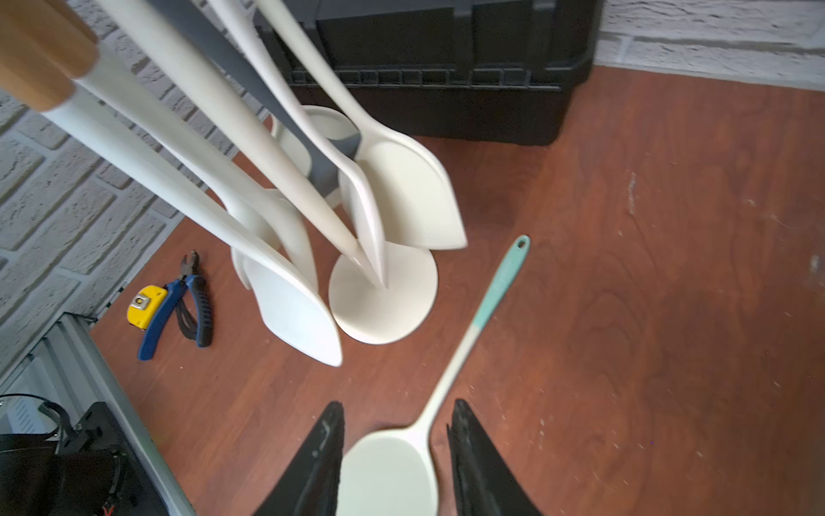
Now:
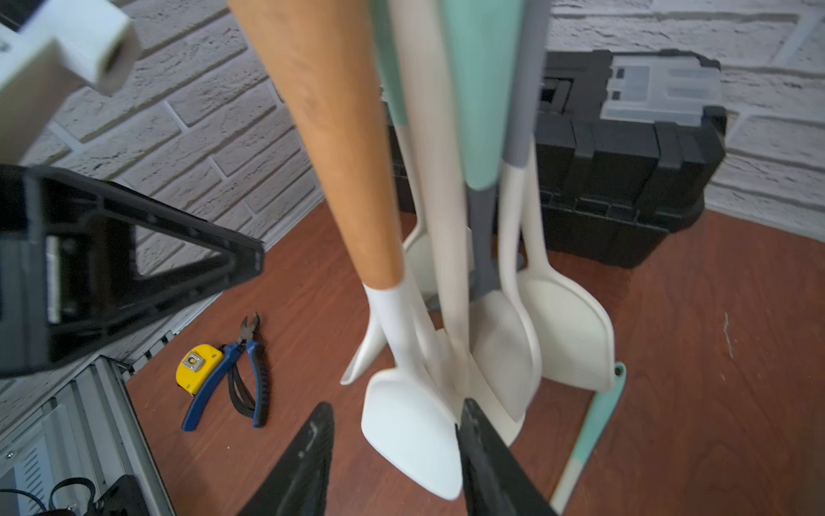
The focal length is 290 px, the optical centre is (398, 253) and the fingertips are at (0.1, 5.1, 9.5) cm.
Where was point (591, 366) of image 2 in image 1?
[443, 223]
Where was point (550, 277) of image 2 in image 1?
[383, 135]
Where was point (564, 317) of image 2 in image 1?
[408, 177]
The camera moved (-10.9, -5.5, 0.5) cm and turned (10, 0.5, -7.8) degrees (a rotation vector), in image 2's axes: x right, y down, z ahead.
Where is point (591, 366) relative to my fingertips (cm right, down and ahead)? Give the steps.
In image 1: (443, 223)
Lens distortion: small
Without the rotation = (443, 223) rotated by (-10, -0.5, 7.8) degrees = (441, 280)
Disparity in x = 441 − 591 = -150 px
Pixels from centre = 441 − 398 = 43 px
Depth = (focal length × move right − pixels from centre × move ahead) / disparity = (290 × (-10.9) − 43 × 0.5) / (-150) = (-3161 − 21.5) / (-150) = -3182.5 / (-150) = 21.2 cm
Right of the camera ≈ 14.2 cm
Down from the camera ≈ 7.7 cm
Offset = (right, down, depth) − fingertips = (14.2, 7.7, 21.2) − (0.1, 5.1, 9.5) = (14.1, 2.6, 11.7) cm
Would closing now pinch that exact spot? no
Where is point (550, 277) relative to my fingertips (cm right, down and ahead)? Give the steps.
In image 1: (383, 135)
Lens distortion: small
Without the rotation = (383, 135) rotated by (-10, -0.5, 7.8) degrees = (393, 189)
Disparity in x = 393 − 550 = -157 px
Pixels from centre = 393 − 398 = -5 px
Depth = (focal length × move right − pixels from centre × move ahead) / disparity = (290 × (-10.9) − (-5) × 0.5) / (-157) = (-3161 − (-2.5)) / (-157) = -3158.5 / (-157) = 20.1 cm
Right of the camera ≈ 10.6 cm
Down from the camera ≈ 1.5 cm
Offset = (right, down, depth) − fingertips = (10.6, 1.5, 20.1) − (0.1, 5.1, 9.5) = (10.5, -3.6, 10.6) cm
Would closing now pinch that exact spot? no
